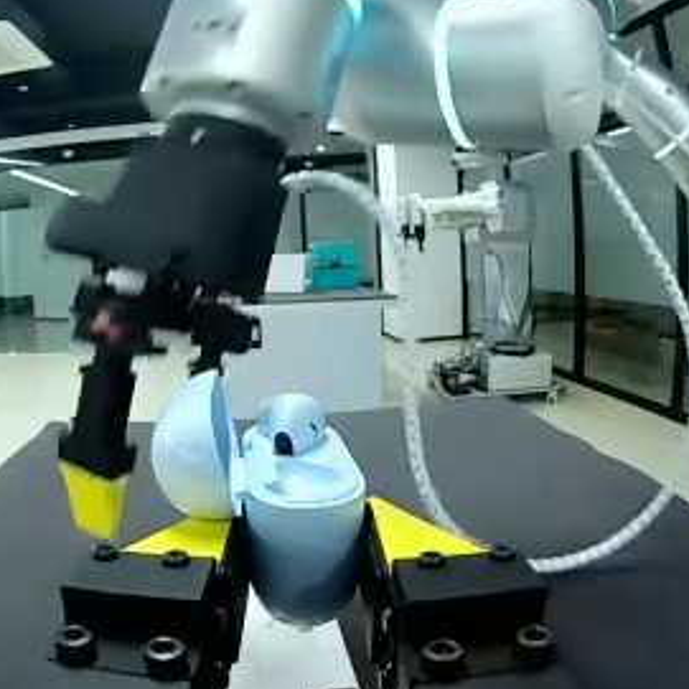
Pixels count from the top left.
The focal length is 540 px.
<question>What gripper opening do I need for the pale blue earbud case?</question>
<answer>about 25 mm</answer>
